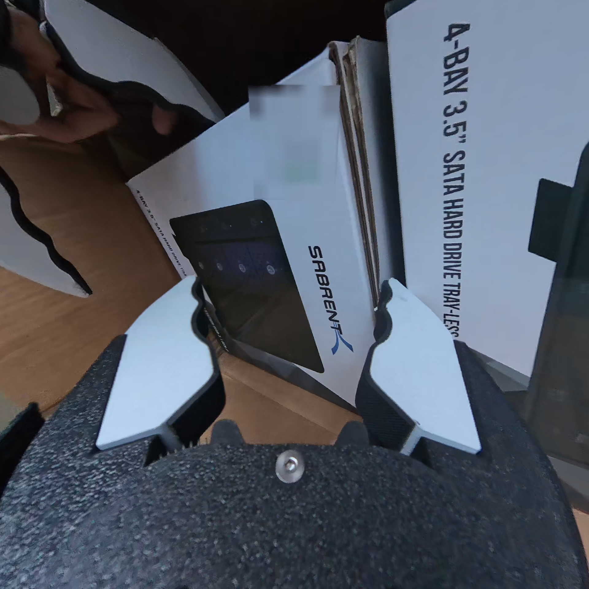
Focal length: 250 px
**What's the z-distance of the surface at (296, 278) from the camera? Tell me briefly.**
Maybe 15.6 centimeters.

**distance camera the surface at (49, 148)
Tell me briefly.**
Estimated at 20.1 centimeters.

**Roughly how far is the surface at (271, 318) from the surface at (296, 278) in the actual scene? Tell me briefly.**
6.0 centimeters

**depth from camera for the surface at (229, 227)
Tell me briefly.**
It's roughly 17.2 centimeters from the lens.

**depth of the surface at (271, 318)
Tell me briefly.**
The depth is 20.4 centimeters.

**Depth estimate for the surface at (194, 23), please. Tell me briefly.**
About 14.1 centimeters from the camera.

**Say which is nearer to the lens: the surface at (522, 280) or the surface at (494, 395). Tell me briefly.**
The surface at (494, 395) is closer.

